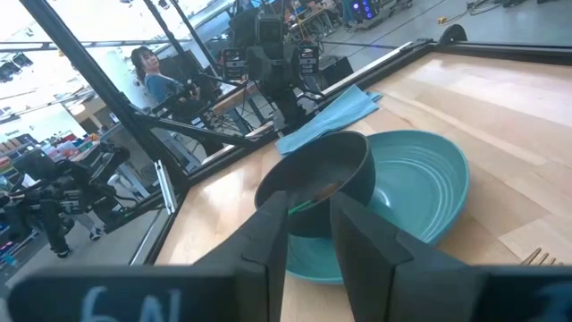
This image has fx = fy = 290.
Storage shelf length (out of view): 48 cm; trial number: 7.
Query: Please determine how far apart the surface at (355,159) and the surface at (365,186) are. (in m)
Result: 0.073 m
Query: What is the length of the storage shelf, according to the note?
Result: The storage shelf is 48 cm long.
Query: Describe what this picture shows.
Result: A robot gripper reaches toward a dark bowl resting on a teal dish on a wooden table, with a blue cloth nearby and a busy workshop in the background.
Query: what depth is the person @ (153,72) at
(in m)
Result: 2.688 m
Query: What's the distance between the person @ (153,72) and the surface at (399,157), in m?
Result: 2.800 m
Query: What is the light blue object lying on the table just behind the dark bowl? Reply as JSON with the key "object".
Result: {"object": "cloth"}
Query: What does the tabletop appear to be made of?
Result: Light-coloured wood
